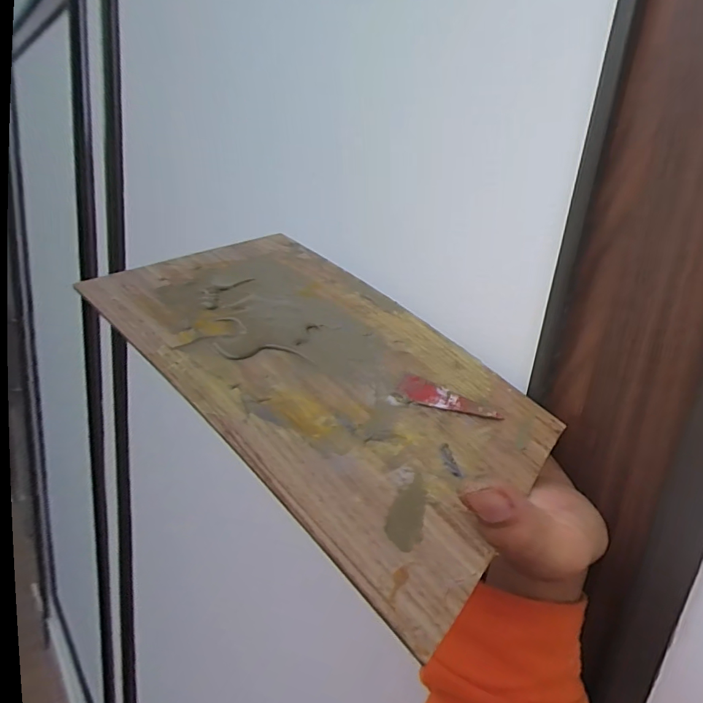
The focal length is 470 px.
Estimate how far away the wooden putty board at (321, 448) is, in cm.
25.4
